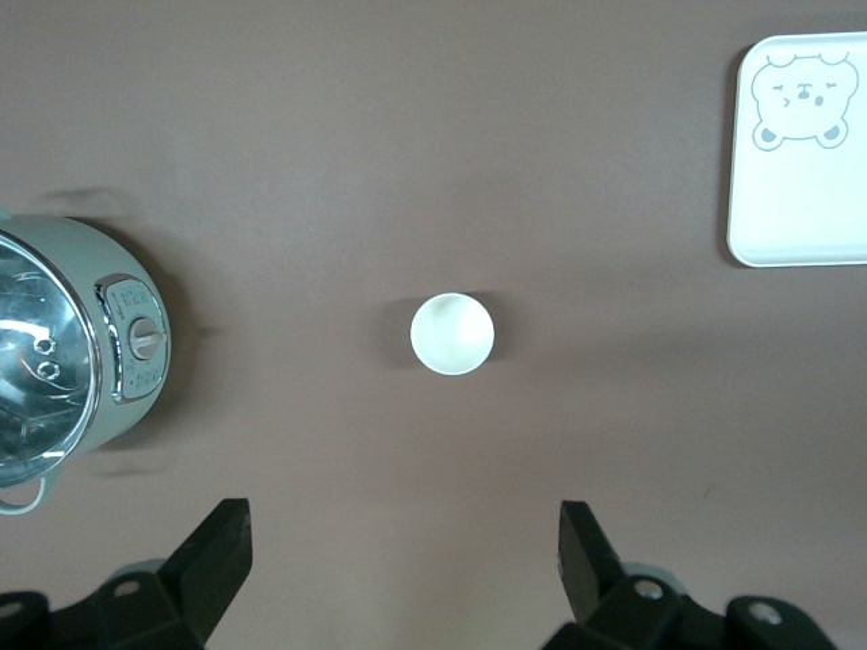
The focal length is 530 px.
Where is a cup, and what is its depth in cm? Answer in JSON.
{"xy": [453, 328], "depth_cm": 53.4}
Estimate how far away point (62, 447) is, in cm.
47.8
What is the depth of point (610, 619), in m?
0.099
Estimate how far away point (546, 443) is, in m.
0.592
